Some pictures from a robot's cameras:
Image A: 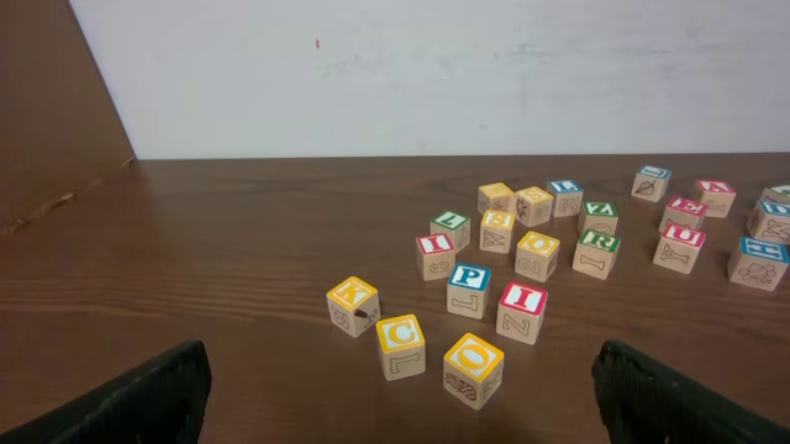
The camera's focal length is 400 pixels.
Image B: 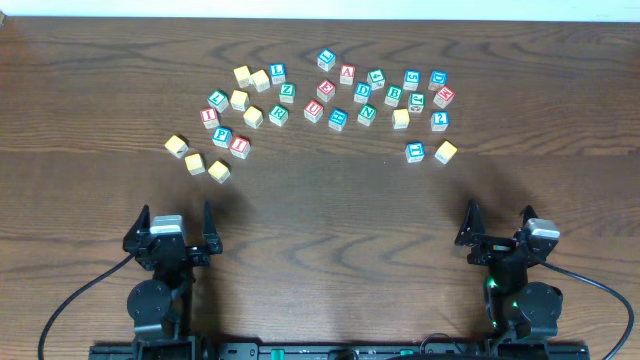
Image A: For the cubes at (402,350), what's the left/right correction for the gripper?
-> right by 0.4 centimeters
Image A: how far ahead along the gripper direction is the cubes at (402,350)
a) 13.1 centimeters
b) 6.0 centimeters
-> a)
